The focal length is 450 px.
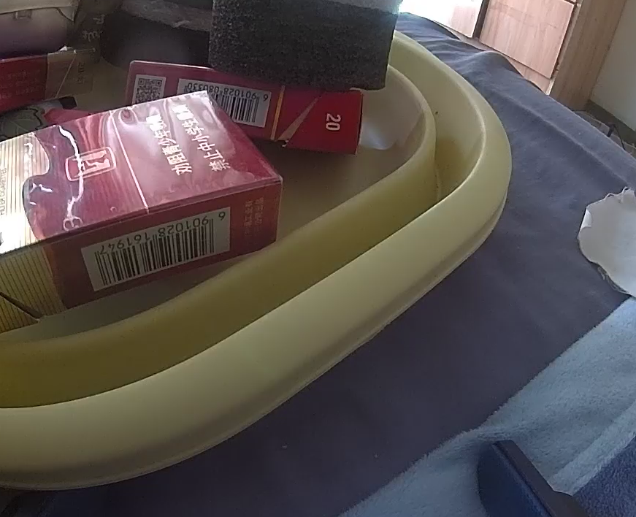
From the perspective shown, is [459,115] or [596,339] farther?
[459,115]

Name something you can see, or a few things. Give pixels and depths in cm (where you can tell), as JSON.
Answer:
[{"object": "small zip pouch", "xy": [24, 14]}, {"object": "pale green basin", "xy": [360, 272], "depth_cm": 11.1}, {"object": "gold-and-red box", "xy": [96, 212], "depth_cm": 10.6}]

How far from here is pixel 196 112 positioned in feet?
0.470

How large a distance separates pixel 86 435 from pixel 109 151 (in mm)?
86

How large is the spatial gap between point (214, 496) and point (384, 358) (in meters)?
0.071

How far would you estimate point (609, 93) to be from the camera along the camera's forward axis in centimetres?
156.3

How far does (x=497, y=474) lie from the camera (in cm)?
10.5

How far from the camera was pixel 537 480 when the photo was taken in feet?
0.302

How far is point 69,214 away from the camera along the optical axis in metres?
0.104

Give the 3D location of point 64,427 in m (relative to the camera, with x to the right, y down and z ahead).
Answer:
(-0.050, 0.032, 0.074)

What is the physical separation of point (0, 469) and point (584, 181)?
0.300 m

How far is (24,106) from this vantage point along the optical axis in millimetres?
183

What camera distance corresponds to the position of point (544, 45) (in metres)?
1.376

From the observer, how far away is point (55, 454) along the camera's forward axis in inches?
2.82

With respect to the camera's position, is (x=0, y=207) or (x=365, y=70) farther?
(x=365, y=70)

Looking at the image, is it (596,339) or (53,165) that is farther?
(596,339)

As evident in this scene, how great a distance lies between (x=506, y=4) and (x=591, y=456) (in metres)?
1.773

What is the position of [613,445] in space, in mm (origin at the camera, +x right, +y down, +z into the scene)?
(106, 61, 124)
